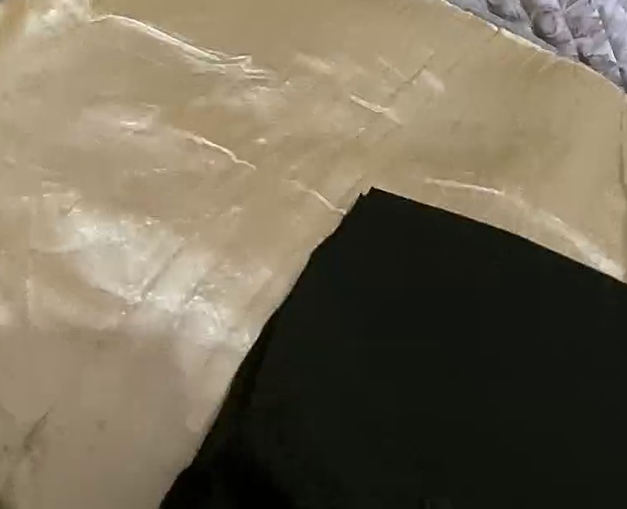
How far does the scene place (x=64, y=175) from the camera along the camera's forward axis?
0.17 meters

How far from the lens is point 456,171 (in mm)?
228

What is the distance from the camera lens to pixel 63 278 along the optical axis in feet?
0.47

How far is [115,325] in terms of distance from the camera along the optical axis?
0.441 feet

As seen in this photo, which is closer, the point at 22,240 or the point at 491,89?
the point at 22,240

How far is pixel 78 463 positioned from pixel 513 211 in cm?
19.2

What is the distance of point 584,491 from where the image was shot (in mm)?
118

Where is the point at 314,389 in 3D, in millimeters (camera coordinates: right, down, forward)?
(0, 36, 130)

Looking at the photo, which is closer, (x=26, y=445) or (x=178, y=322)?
(x=26, y=445)

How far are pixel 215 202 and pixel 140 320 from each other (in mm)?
56

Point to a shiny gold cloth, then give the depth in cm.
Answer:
[95,210], 16.4 cm

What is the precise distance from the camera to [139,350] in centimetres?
13.1

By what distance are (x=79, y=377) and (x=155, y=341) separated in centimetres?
2.4

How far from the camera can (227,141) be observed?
0.680 ft

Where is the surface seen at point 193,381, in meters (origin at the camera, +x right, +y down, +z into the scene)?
(-0.032, 0.032, 0.127)

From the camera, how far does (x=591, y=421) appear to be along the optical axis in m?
0.14

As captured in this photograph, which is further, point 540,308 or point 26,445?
point 540,308

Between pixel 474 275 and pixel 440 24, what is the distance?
11.27 inches
